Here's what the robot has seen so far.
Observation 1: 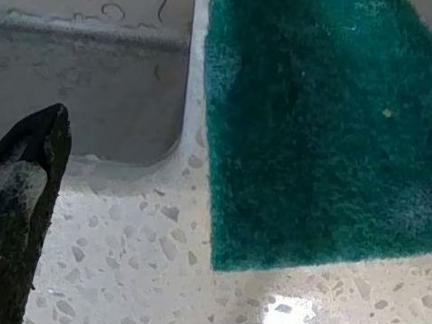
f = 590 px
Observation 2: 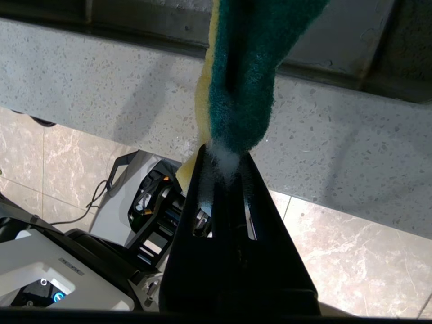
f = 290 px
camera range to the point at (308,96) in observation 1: 0.130 m.
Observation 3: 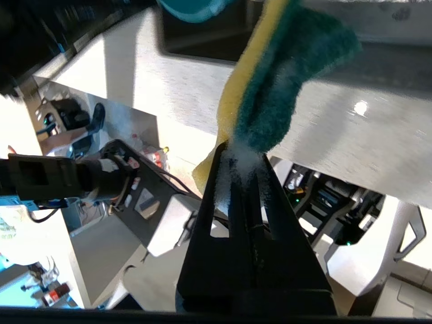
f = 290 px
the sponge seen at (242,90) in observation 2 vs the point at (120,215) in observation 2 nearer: The sponge seen at (242,90) in observation 2.
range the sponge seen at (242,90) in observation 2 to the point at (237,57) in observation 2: 0.010 m.
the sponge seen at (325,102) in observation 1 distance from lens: 0.129 m.
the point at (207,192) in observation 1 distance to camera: 0.147 m.
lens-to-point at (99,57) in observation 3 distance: 0.534 m.
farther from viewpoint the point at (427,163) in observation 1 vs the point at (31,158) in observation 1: The point at (427,163) in observation 1.
